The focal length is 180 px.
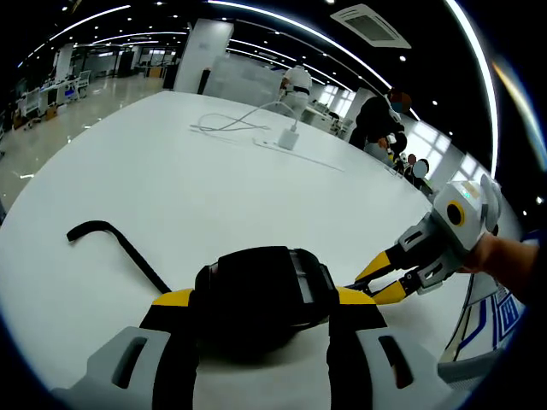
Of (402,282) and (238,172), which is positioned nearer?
(402,282)

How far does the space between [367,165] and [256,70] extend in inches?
32.76

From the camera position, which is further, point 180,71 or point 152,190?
point 180,71

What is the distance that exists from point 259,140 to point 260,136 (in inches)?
1.72

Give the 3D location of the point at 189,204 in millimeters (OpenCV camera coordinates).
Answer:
(-98, -4, 208)

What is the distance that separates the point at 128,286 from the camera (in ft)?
0.355

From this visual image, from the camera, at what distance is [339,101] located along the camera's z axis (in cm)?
505.6

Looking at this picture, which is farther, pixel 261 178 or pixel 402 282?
pixel 261 178

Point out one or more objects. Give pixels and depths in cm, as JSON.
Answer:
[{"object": "black strap", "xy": [131, 249], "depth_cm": 11.4}]

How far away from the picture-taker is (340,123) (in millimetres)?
4625

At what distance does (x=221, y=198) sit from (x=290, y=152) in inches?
11.89

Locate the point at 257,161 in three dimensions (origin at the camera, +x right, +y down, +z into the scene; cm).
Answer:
(-2.3, -9.7, 36.5)

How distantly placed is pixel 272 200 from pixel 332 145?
0.691 m

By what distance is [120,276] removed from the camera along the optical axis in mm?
110

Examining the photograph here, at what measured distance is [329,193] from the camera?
374 mm

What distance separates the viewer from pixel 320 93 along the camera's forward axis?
205.54 inches

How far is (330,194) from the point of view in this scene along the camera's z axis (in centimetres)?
37.2

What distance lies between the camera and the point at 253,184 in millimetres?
292
